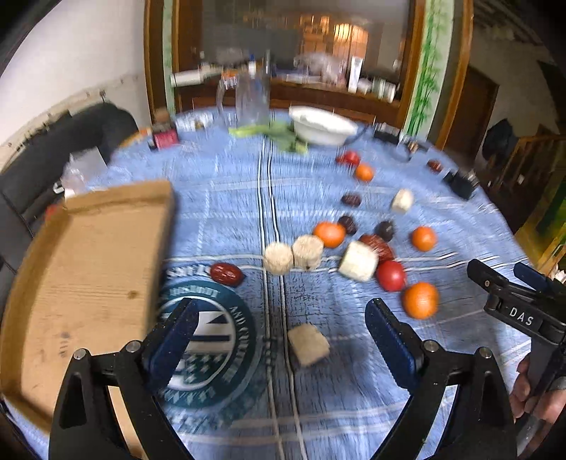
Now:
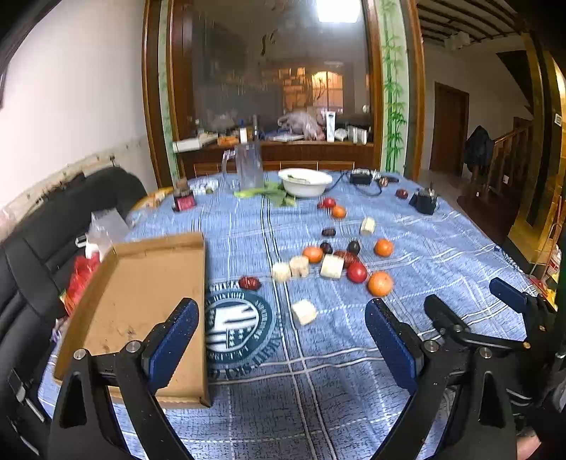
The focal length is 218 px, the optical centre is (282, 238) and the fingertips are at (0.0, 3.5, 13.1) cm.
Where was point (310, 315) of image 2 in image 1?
[320, 353]
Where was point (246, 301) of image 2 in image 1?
[218, 304]
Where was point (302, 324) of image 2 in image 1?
[303, 364]
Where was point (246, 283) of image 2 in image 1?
[221, 275]
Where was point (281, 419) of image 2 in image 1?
out of view
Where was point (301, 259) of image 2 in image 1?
[312, 243]
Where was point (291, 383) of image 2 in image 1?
[276, 455]
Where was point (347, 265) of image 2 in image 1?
[378, 262]
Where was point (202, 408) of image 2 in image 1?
out of view
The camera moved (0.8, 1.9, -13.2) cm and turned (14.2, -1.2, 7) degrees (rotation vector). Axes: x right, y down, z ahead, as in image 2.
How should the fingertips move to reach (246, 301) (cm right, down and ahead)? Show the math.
Same point in image 1: (218, 304)
Lens distortion: small
Without the rotation = (218, 304) rotated by (-14.2, 1.2, -7) degrees = (229, 377)
Disparity in y = 377 − 301 = 76 px
Pixels from centre = 377 − 238 = 139 px
Depth = (focal length × move down − pixels from centre × move ahead) / disparity = (218 × 1.9 − 139 × (-13.2)) / 76 = (414.2 − (-1834.8)) / 76 = 2249 / 76 = 29.6 cm
Right of the camera ≈ -5.0 cm
Down from the camera ≈ 8.9 cm
Offset = (right, down, depth) − fingertips = (-5.0, 8.9, 29.6) − (0.0, 3.5, 13.1) = (-5.0, 5.4, 16.5) cm
Between the fingers? no
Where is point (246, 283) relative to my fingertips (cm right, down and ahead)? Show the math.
Same point in image 1: (221, 275)
Lens distortion: small
Without the rotation = (221, 275) rotated by (-14.2, 1.2, -7) degrees = (230, 342)
Disparity in y = 342 − 283 = 59 px
Pixels from centre = 342 − 238 = 104 px
Depth = (focal length × move down − pixels from centre × move ahead) / disparity = (218 × 1.9 − 104 × (-13.2)) / 59 = (414.2 − (-1372.8)) / 59 = 1787 / 59 = 30.3 cm
Right of the camera ≈ -5.1 cm
Down from the camera ≈ 6.5 cm
Offset = (right, down, depth) − fingertips = (-5.1, 6.5, 30.3) − (0.0, 3.5, 13.1) = (-5.1, 3.0, 17.2) cm
Between the fingers? no
